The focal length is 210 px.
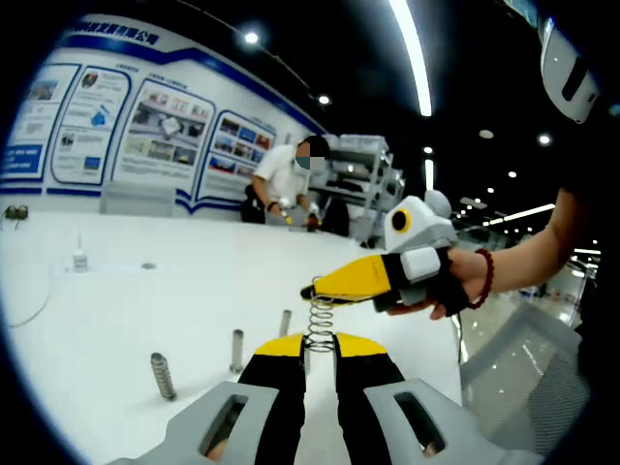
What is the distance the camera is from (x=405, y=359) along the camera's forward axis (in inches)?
10.47

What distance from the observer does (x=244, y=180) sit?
251.1 cm

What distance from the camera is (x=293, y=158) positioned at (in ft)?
4.92

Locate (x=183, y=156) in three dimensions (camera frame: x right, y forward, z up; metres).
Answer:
(-1.362, 1.708, 0.845)

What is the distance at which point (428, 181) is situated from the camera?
471.8 cm

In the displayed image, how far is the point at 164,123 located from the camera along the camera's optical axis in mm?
1376

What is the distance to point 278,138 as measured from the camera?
273.7cm

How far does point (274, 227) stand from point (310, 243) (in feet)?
1.50

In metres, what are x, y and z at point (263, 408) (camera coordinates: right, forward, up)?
(-0.015, 0.045, -0.052)

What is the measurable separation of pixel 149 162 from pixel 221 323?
6.660 ft

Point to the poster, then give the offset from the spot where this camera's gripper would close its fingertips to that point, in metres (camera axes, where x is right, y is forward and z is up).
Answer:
(156,127), offset (-1.522, 1.208, 1.118)

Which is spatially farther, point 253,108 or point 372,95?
point 372,95

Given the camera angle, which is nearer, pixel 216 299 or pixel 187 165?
pixel 216 299

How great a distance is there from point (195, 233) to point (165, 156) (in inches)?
60.17

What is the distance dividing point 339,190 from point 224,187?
1416mm

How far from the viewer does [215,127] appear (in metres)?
1.89

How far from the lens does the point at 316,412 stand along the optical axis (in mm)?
154

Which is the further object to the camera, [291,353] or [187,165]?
[187,165]

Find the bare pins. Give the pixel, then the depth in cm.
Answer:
(237, 352), 17.8 cm
